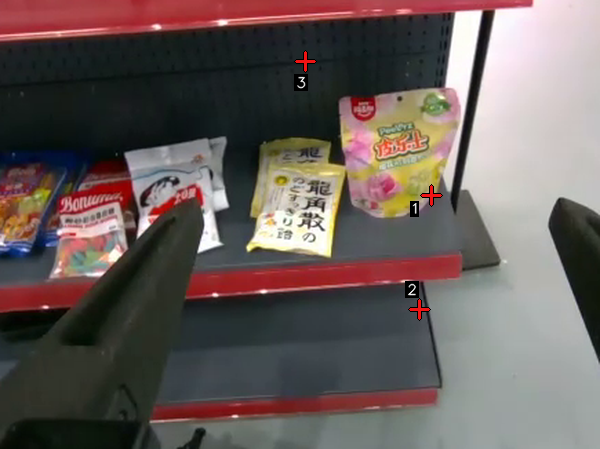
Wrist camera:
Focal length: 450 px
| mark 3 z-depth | 77.9 centimetres |
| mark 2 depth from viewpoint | 109.2 centimetres |
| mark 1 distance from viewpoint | 75.8 centimetres |
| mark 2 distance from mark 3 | 64.6 centimetres |
